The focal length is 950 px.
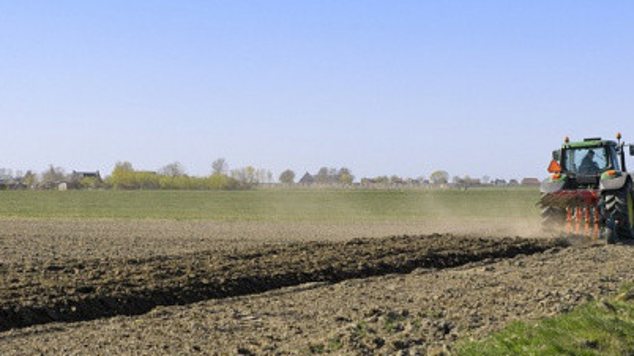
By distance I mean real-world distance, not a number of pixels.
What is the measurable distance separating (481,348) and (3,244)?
22.2m

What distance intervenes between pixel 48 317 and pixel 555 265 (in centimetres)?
1122

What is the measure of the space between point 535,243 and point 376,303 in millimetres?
13371

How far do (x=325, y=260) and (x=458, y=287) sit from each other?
5.37 m

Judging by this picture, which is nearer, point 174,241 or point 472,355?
point 472,355

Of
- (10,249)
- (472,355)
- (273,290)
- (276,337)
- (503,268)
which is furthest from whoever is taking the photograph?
(10,249)

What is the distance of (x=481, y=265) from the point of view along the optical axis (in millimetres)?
21595

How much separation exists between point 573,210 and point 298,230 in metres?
14.4

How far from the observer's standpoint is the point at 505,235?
1229 inches

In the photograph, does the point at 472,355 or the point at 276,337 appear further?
the point at 276,337

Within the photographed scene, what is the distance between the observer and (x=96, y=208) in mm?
68786

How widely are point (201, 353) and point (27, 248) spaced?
1874 cm

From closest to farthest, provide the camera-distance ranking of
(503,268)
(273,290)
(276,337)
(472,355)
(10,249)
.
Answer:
(472,355), (276,337), (273,290), (503,268), (10,249)

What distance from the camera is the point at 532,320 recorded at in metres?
12.2

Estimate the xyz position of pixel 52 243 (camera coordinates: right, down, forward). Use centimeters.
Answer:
(-828, 205, 2986)

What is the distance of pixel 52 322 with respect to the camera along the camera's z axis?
538 inches

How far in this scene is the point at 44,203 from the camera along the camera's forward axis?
79044 mm

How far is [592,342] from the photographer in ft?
33.7

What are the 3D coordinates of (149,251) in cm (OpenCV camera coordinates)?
(-472, 206, 2681)

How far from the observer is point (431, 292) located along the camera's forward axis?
16141 millimetres

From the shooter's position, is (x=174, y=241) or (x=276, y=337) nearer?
(x=276, y=337)

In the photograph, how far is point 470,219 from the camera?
1909 inches

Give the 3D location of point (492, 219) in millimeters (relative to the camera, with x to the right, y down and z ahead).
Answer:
(8476, 2016, 46107)
